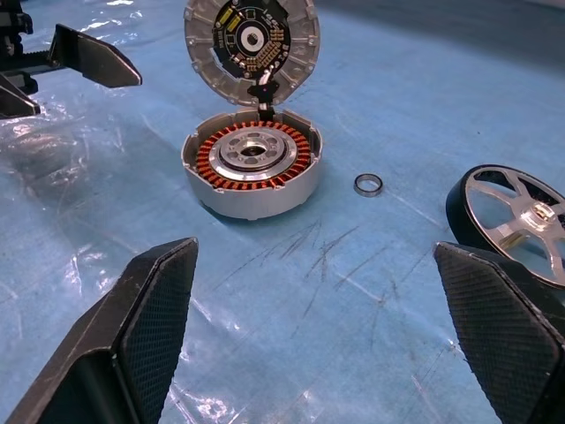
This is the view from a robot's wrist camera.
Prompt: How far off is pixel (x=246, y=359) from whoever took this picture?
Response: 168 mm

Prompt: Is pixel (x=41, y=136) at less than 500 mm from the camera? Answer yes or no.
Response: Yes

Prompt: is pixel (x=111, y=246) closer than 300 mm to the camera
Answer yes or no.
Response: Yes

Prompt: Do you think pixel (x=308, y=64) or pixel (x=458, y=130) is closer to the camera?
Response: Pixel (x=308, y=64)

Prompt: Tell me how far into the scene pixel (x=474, y=282) sits, measured from the camera.
Response: 84 mm

Prompt: Depth of pixel (x=163, y=268) from the viewer?
Response: 79 mm

Prompt: Can you estimate how far pixel (x=458, y=130) is from pixel (x=308, y=64)?
Response: 141 mm

